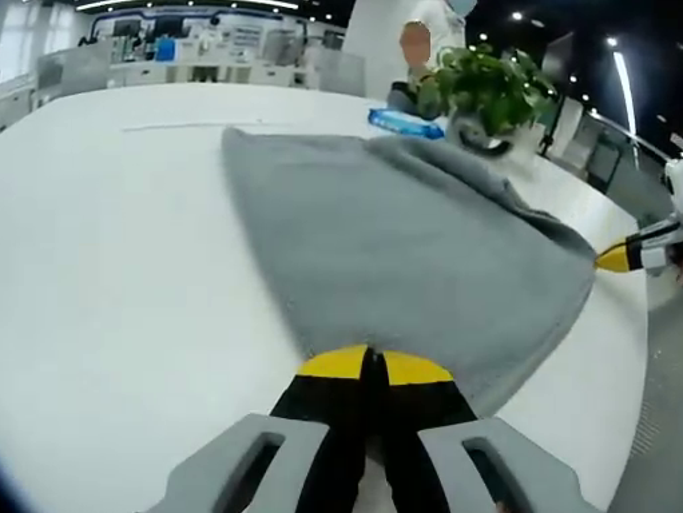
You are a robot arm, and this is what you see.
Need depth of the spot at pixel <361, 160> from the camera. Tell me briefly.
=> Roughly 32 centimetres.
Estimate the distance that separates the spot at pixel <235, 8> and the spot at pixel <135, 182>. Tell me briefly.
=> Roughly 609 centimetres.
Quick one: the spot at pixel <246, 71> or the spot at pixel <235, 8>, which is farther out from the camera? Tell me briefly.
=> The spot at pixel <235, 8>, I'd say.
Hey, which is nearer the camera, the spot at pixel <135, 182> or the spot at pixel <330, 14>? Tell me briefly.
=> Closer: the spot at pixel <135, 182>
What distance is the spot at pixel <356, 134> from the camera at? Tell me briefly.
=> Roughly 47 centimetres from the viewpoint.
How far away from the viewer does the spot at pixel <423, 86> sit? Tell me briefly.
=> I'd say 59 centimetres.
What's the length of the vector from the spot at pixel <361, 160> to the spot at pixel <423, 86>? Tell me briefly.
=> They're about 44 centimetres apart.
